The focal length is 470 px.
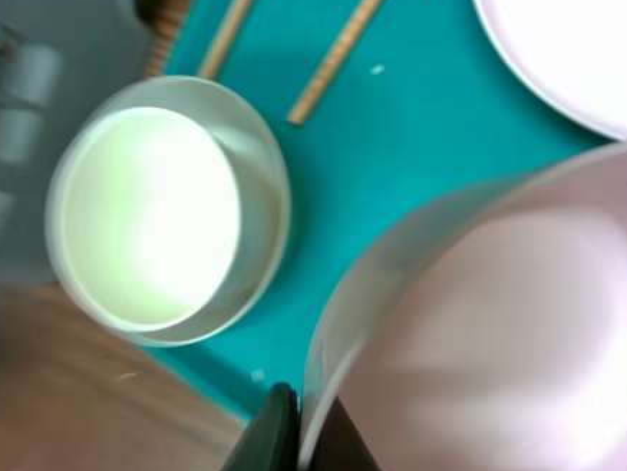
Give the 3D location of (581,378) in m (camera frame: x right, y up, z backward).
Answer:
(0.080, -0.043, -0.141)

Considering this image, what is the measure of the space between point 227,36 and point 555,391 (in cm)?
22.3

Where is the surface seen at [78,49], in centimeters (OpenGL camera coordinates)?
(-12.0, 9.5, -23.3)

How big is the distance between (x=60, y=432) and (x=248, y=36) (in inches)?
10.26

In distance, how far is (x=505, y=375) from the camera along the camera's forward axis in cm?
14.5

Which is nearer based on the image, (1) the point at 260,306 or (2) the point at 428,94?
(2) the point at 428,94

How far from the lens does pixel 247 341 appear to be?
24.2 centimetres

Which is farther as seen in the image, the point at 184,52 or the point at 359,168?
the point at 184,52

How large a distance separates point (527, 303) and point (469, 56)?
12.5cm

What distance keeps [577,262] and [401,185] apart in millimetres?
96

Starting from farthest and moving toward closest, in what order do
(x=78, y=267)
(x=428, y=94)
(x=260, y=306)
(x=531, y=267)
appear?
(x=260, y=306) → (x=428, y=94) → (x=78, y=267) → (x=531, y=267)

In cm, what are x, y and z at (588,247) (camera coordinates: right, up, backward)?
(7.8, -0.3, -13.3)

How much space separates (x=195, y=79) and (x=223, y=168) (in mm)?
70

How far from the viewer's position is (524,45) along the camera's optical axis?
19.3cm

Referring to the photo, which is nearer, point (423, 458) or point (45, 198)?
point (423, 458)

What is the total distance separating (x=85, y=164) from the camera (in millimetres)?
172

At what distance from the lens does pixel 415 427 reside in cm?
14.4

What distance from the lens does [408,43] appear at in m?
0.221

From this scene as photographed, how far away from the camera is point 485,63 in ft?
0.689

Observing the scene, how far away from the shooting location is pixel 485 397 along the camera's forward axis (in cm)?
14.6

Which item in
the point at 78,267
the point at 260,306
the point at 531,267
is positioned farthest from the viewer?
the point at 260,306

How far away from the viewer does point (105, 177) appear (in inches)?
6.77

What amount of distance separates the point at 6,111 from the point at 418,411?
225 mm
